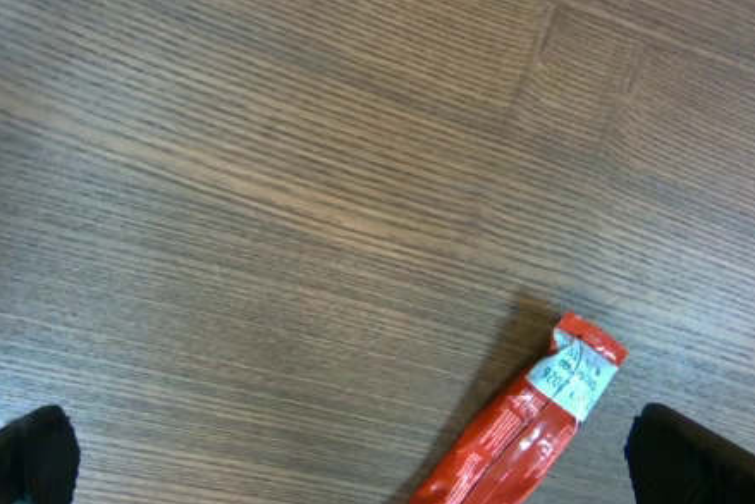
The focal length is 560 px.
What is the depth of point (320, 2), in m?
0.179
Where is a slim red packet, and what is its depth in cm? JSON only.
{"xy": [497, 461], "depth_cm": 19.7}
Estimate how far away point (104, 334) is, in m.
0.182
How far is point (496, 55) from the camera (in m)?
0.190
